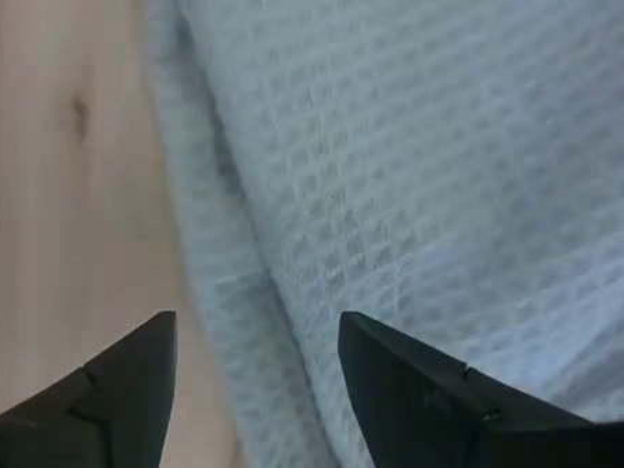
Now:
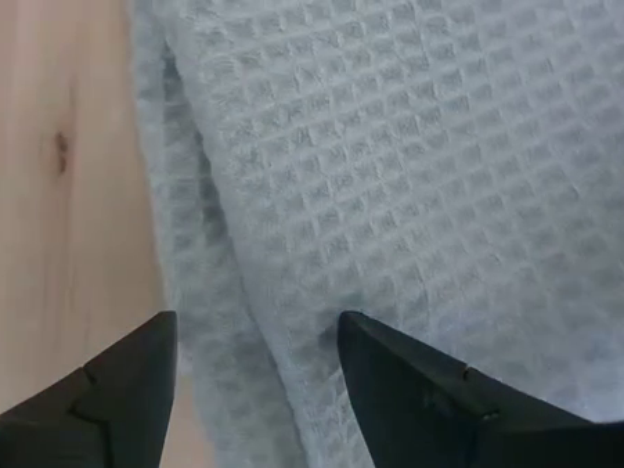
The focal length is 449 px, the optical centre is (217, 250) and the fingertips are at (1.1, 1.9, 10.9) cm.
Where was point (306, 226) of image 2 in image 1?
[310, 179]
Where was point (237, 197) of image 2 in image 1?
[246, 157]
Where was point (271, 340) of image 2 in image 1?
[284, 292]
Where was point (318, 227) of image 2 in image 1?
[321, 180]
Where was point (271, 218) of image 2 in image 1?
[282, 173]
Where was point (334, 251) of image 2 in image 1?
[335, 205]
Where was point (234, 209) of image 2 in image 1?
[244, 168]
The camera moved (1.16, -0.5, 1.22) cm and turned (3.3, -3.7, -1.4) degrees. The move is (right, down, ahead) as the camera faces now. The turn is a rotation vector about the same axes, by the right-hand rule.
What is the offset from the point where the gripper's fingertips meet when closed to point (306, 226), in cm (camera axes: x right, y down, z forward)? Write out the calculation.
Match in image 1: (310, 179)
Lens distortion: small
Without the rotation = (310, 179) rotated by (-3.3, 3.7, 1.4) degrees = (341, 207)
Parallax in x = 341 - 306 = 35 px
Pixels from centre = 341 - 217 = 124 px
Depth = (focal length * move right - pixels from centre * move ahead) / parallax = (449 * 1.16 - 124 * 1.22) / 35 = (520.84 - 151.28) / 35 = 369.56 / 35 = 10.6 cm
Right of the camera = (x - centre x) * depth / focal length = (306 - 217) * 10.6 / 449 = 2.1 cm
Down from the camera = (y - centre y) * depth / focal length = (226 - 250) * 10.6 / 449 = -0.6 cm
Offset = (right, down, depth) - fingertips = (2.1, -0.6, 10.6) - (1.1, 1.9, 10.9) = (1.0, -2.5, -0.3) cm
Would the fingertips close on that exact spot? no
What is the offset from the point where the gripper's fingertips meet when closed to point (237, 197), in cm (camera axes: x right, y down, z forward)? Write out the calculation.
Match in image 1: (246, 157)
Lens distortion: small
Without the rotation = (246, 157) rotated by (-3.3, 3.7, 1.4) degrees = (277, 184)
Parallax in x = 277 - 237 = 40 px
Pixels from centre = 277 - 217 = 60 px
Depth = (focal length * move right - pixels from centre * move ahead) / parallax = (449 * 1.16 - 60 * 1.22) / 40 = (520.84 - 73.2) / 40 = 447.64 / 40 = 11.2 cm
Right of the camera = (x - centre x) * depth / focal length = (237 - 217) * 11.2 / 449 = 0.5 cm
Down from the camera = (y - centre y) * depth / focal length = (197 - 250) * 11.2 / 449 = -1.3 cm
Offset = (right, down, depth) - fingertips = (0.5, -1.3, 11.2) - (1.1, 1.9, 10.9) = (-0.6, -3.2, 0.3) cm
Would the fingertips close on that exact spot? no
